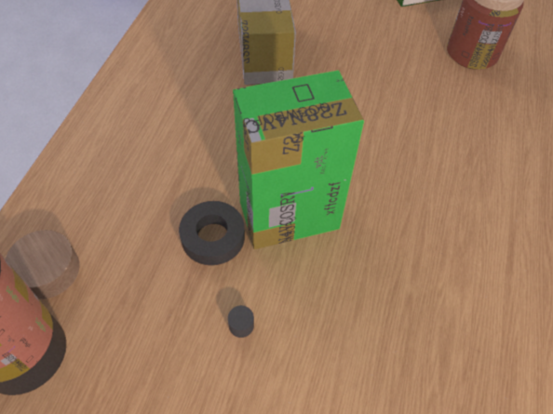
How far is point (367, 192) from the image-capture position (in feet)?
1.976

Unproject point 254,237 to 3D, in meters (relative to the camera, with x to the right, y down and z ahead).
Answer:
(-0.022, 0.030, 0.538)

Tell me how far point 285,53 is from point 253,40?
0.044m

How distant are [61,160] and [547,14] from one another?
0.697 meters

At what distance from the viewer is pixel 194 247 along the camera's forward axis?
1.764 feet

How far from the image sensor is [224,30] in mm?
747

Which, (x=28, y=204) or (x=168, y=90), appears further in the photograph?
(x=168, y=90)

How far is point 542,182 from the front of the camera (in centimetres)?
61.4

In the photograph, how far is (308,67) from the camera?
0.710 meters

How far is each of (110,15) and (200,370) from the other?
6.342 ft

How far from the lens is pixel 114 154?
0.624 meters

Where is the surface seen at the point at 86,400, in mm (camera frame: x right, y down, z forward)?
(-165, 168, 475)

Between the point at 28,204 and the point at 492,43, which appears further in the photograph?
the point at 492,43

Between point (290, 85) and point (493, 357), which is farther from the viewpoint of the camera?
point (493, 357)

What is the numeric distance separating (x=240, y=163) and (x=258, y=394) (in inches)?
8.22

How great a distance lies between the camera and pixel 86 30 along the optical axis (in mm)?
2056

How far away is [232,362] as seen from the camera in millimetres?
495
